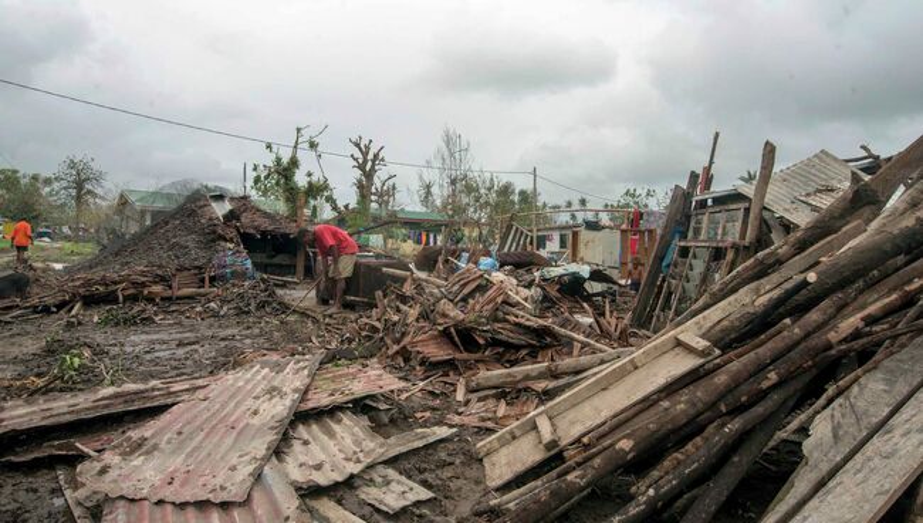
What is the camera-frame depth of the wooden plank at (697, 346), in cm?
334.4
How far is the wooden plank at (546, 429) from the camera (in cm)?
341.6
